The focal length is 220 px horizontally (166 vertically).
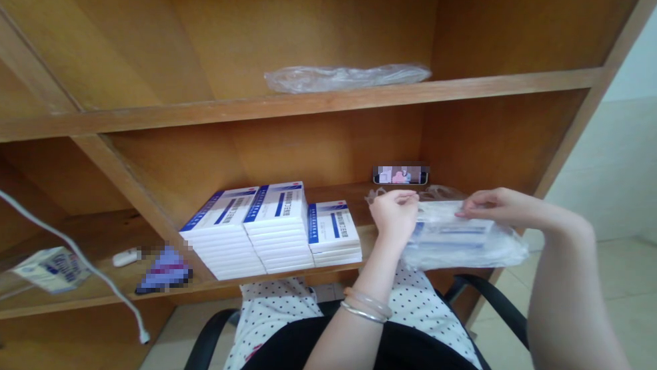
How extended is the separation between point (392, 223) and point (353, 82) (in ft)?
0.82

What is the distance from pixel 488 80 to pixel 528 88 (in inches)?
1.95

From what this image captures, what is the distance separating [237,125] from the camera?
55.7cm

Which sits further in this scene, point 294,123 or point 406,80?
point 294,123

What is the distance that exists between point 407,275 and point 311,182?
40.7cm

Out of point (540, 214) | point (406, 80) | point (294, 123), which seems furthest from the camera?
point (294, 123)

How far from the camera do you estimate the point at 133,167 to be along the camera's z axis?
0.24 metres

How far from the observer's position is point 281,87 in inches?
12.16

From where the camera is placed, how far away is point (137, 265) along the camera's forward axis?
0.42 m

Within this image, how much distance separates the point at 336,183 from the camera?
67.9cm

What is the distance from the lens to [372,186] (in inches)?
25.62

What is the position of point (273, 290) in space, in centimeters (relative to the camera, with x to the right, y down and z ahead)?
(-12.3, 31.3, 49.4)

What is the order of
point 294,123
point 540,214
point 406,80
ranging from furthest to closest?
point 294,123 → point 406,80 → point 540,214

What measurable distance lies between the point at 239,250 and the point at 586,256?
0.41m

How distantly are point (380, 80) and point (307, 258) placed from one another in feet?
1.19

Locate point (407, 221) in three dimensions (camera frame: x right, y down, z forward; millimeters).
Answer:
(108, 65, 293)

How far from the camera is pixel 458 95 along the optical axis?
0.22m

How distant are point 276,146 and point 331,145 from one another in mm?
154

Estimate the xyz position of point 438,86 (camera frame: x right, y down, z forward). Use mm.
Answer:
(110, -131, 213)

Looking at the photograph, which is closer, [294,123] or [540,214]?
[540,214]

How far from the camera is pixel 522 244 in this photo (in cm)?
35.7

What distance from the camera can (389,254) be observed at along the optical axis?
280mm
